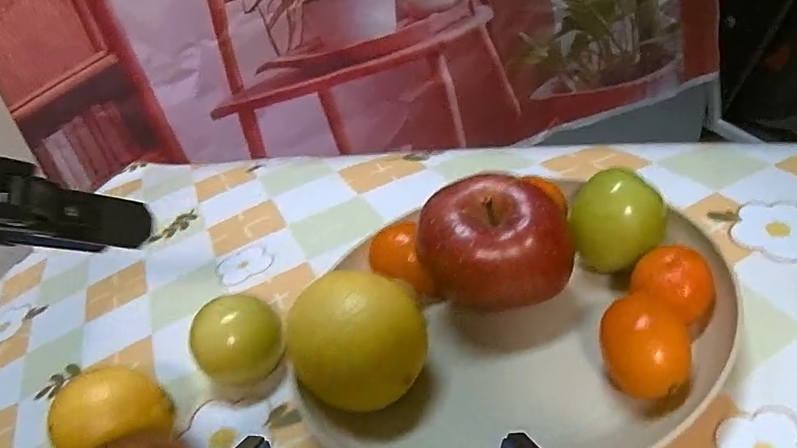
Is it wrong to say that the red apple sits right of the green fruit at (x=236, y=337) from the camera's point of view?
no
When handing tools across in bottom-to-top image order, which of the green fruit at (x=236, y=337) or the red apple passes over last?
the red apple
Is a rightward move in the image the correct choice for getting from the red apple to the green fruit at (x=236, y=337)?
no
